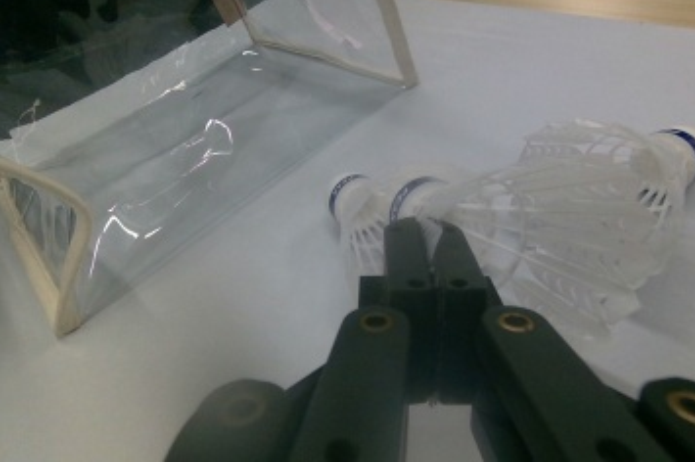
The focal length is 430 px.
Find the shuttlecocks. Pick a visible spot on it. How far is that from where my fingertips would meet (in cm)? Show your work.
Where the fingertips would meet: pixel (414, 251), depth ≈ 11.2 cm
Shuttlecocks: pixel (574, 218), depth ≈ 12.3 cm
Ahead = object depth - fingertip depth = 12.3 - 11.2 = 1.1 cm
Right of the fingertips ≈ 4.7 cm
Down from the fingertips ≈ -0.9 cm
Total distance = √(ahead² + right² + down²) = √(1.1² + 4.7² + (-0.9)²) = 4.9 cm
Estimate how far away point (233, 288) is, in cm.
19.8
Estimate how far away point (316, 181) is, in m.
0.239
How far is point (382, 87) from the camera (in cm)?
29.3
